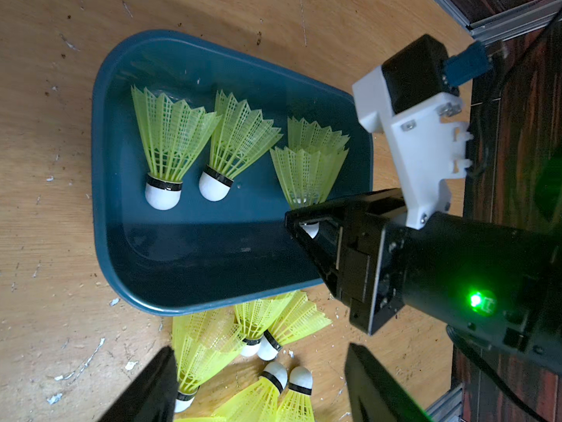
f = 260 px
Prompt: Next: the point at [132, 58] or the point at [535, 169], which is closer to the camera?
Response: The point at [132, 58] is nearer the lens.

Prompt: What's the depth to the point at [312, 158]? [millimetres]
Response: The depth is 221 millimeters.

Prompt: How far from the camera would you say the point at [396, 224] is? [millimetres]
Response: 149 millimeters.

